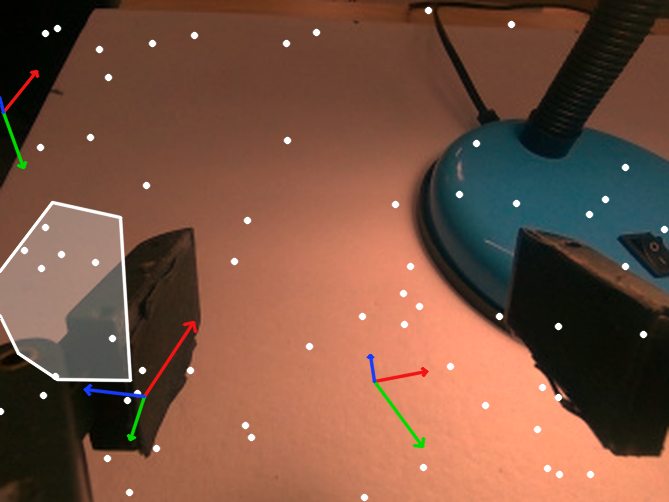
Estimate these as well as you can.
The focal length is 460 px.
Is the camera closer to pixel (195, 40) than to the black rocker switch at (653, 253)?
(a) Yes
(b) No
b
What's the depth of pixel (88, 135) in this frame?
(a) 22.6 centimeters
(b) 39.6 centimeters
a
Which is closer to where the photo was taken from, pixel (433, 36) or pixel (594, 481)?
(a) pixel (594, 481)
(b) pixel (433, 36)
a
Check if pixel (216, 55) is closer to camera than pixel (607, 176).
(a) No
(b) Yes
a
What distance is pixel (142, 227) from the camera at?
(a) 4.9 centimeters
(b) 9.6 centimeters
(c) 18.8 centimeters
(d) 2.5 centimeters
c
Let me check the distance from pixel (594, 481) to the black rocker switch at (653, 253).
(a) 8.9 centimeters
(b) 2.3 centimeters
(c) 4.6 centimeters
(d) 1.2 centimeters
a
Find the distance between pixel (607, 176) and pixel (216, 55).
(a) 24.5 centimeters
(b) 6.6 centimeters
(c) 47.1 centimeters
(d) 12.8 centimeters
a
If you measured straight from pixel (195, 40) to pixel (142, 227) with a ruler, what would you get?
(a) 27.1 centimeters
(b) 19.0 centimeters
b
